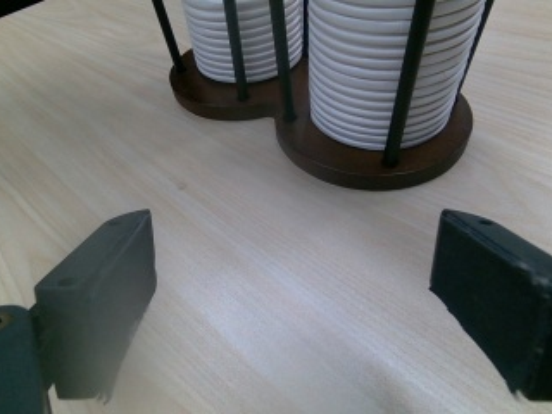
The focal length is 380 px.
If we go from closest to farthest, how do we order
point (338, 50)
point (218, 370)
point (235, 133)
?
point (218, 370)
point (338, 50)
point (235, 133)

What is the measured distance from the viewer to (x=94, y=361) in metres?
0.065

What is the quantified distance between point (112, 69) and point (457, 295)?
310 mm

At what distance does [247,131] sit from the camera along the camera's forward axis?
0.230m

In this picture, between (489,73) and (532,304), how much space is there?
22.8cm

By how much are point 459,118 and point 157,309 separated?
0.588ft

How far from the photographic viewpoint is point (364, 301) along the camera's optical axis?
5.92 inches

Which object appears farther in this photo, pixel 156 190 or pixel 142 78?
pixel 142 78

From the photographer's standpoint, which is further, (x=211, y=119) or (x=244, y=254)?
(x=211, y=119)

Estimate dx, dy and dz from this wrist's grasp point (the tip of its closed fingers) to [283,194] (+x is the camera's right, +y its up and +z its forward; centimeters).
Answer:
(0.0, 1.3, 8.0)

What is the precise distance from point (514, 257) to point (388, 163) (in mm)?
113

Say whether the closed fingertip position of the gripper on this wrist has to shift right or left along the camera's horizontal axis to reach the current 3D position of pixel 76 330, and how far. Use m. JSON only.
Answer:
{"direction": "left", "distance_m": 0.038}

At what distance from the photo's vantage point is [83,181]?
0.701 feet

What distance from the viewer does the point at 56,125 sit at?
0.258 m

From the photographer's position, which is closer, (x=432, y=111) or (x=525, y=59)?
(x=432, y=111)

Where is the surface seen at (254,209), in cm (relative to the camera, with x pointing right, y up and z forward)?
(-1.1, -0.1, 18.8)

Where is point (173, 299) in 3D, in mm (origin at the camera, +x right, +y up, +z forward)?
(-44, -39, 158)

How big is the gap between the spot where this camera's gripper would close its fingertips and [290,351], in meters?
0.054

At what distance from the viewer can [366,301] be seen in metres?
0.150

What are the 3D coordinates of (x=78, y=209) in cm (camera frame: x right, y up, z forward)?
(-10.8, -0.1, 19.9)

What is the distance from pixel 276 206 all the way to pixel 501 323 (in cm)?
12.3

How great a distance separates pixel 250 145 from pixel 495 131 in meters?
0.136

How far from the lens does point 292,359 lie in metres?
0.137

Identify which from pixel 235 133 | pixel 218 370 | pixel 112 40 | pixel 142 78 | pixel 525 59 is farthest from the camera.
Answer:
pixel 112 40

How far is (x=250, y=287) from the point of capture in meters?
0.159

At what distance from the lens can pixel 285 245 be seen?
0.172 metres

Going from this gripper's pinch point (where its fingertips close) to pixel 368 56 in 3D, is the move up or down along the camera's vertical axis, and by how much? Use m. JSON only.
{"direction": "up", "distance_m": 0.069}
